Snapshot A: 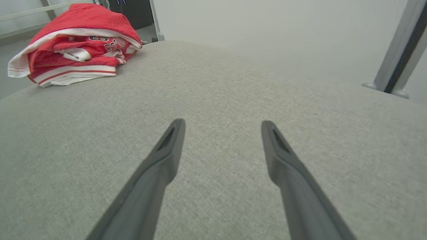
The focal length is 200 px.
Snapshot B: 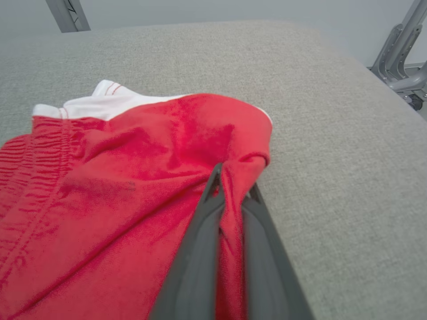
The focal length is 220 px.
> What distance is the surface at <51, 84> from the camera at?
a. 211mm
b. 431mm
a.
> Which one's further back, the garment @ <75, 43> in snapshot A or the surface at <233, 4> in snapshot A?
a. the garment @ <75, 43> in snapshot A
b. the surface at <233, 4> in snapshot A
b.
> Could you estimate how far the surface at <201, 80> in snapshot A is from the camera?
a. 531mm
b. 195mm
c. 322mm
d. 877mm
c.
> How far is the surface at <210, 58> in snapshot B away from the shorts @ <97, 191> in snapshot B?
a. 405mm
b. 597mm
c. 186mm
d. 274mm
c.
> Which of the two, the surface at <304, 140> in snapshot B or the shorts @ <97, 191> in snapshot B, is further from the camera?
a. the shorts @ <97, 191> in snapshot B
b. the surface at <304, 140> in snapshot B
b.
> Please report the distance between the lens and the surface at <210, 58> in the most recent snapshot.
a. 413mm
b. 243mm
b.
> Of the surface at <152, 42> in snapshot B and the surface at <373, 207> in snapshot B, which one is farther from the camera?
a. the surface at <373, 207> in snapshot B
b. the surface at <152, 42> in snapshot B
b.
